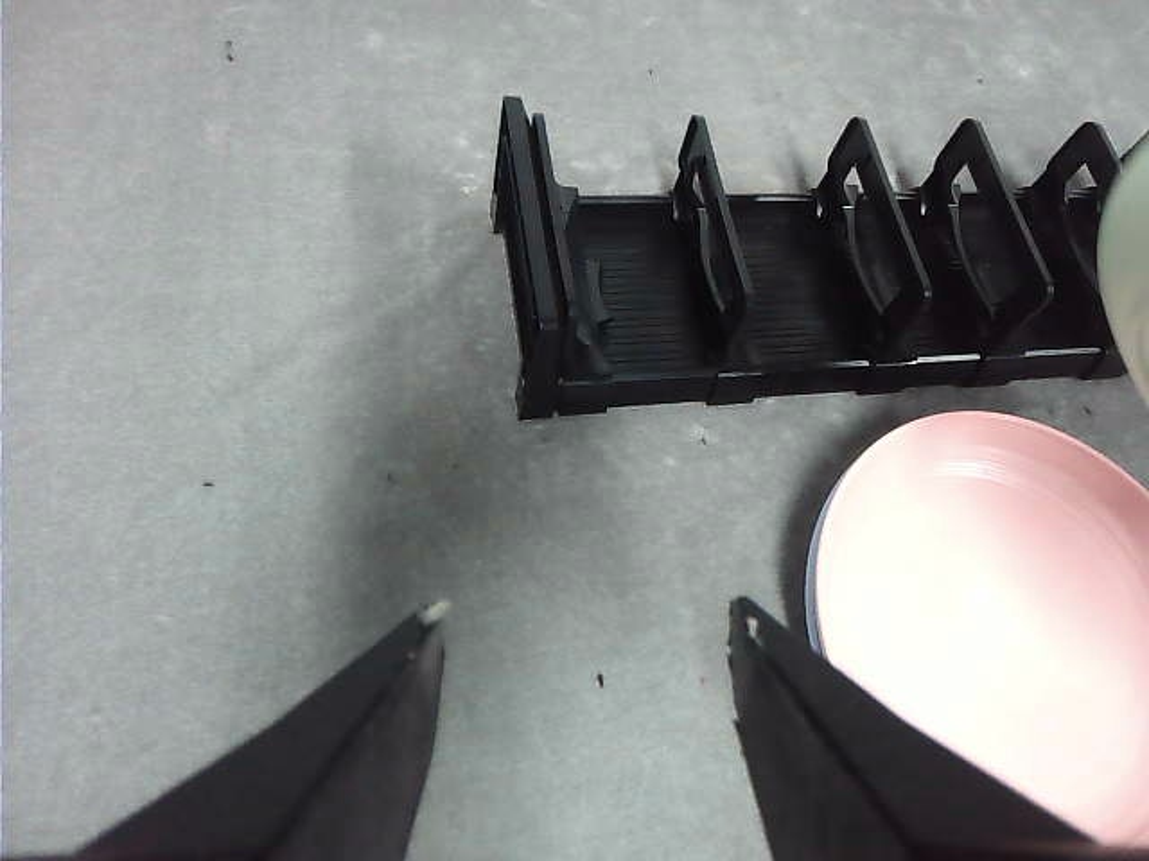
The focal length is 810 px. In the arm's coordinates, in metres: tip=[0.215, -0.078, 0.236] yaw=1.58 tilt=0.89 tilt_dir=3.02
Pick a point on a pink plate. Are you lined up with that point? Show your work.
Pink plate: pixel (990, 608)
Going straight down, the gripper lands at: (501, 791)
Offset right in the picture ≈ 0.215 m
Offset up in the picture ≈ 0.079 m
Picture right, in the arm's axes = (cos(yaw), sin(yaw)) = (cos(1.58), sin(1.58)) = (-0.009, 1.000)
Picture up, in the arm's axes = (-sin(yaw), cos(yaw)) = (-1.000, -0.009)
Move = offset right × picture right + offset up × picture up = 0.215 × (-0.009, 1.000) + 0.079 × (-1.000, -0.009) = (-0.081, 0.214) m
New position = tip + move = (0.215, -0.078) + (-0.081, 0.214) = (0.134, 0.136) m
Distance to move = √((-0.081)² + 0.214²) = 0.229 m
Lined up (within 0.02 m)? 0.229 ≥ 0.02, so no
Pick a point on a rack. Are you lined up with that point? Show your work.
Rack: pixel (789, 271)
Going straight down, the gripper lands at: (501, 791)
Offset right in the picture ≈ 0.133 m
Offset up in the picture ≈ 0.248 m
Picture right, in the arm's axes = (cos(yaw), sin(yaw)) = (cos(1.58), sin(1.58)) = (-0.009, 1.000)
Picture up, in the arm's axes = (-sin(yaw), cos(yaw)) = (-1.000, -0.009)
Move = offset right × picture right + offset up × picture up = 0.133 × (-0.009, 1.000) + 0.248 × (-1.000, -0.009) = (-0.249, 0.131) m
New position = tip + move = (0.215, -0.078) + (-0.249, 0.131) = (-0.034, 0.053) m
Distance to move = √((-0.249)² + 0.131²) = 0.281 m
Lined up (within 0.02 m)? 0.281 ≥ 0.02, so no
